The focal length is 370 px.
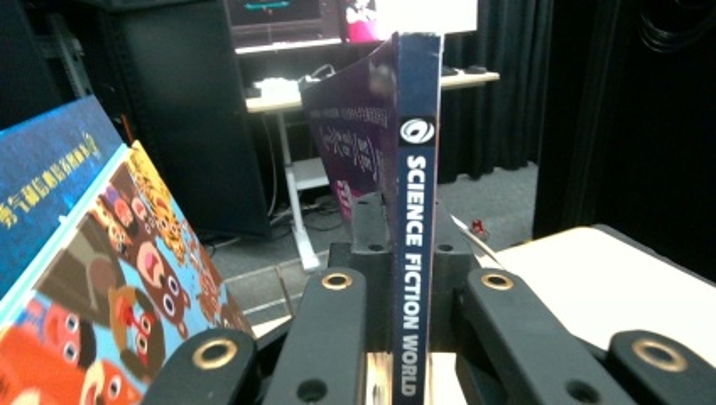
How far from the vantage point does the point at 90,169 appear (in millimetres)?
192

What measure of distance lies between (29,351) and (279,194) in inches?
77.29

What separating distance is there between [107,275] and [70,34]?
1793 mm

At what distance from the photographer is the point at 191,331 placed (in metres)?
0.205

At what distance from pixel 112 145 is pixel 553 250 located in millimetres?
547

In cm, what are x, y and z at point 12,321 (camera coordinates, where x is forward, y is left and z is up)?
(9.7, 9.2, -3.2)

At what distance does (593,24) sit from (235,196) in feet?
4.932

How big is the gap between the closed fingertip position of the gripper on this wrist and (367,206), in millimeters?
10

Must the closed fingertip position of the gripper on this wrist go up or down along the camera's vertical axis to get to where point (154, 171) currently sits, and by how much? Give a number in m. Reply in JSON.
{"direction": "up", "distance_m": 0.030}

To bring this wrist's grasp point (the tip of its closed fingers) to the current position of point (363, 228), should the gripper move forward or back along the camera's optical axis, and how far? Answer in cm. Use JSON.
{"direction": "back", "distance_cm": 2.1}

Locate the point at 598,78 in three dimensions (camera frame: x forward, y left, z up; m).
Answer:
(1.229, -0.809, 0.423)

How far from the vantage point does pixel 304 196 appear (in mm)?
2172

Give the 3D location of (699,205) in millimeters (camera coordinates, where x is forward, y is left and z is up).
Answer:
(1159, -1085, -5)

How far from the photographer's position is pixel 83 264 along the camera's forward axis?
13.7cm

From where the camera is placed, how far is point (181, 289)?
0.708 ft

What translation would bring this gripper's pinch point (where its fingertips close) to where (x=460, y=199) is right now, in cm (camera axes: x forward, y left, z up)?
(203.3, -58.0, 2.8)

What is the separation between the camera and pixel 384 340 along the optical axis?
0.084 metres

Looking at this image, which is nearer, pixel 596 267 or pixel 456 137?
pixel 596 267

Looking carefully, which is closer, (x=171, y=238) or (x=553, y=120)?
(x=171, y=238)

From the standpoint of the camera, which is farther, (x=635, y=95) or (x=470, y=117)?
(x=470, y=117)

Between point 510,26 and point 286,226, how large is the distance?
5.781 ft

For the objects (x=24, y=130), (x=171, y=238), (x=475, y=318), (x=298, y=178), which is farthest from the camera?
(x=298, y=178)

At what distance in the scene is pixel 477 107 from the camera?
2256 millimetres

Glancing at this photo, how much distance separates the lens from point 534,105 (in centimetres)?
237.6

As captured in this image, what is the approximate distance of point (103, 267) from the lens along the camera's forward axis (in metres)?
0.148

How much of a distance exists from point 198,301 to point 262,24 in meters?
1.548

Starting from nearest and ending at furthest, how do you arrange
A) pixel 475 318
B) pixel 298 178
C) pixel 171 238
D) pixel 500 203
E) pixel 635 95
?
pixel 475 318 < pixel 171 238 < pixel 635 95 < pixel 298 178 < pixel 500 203
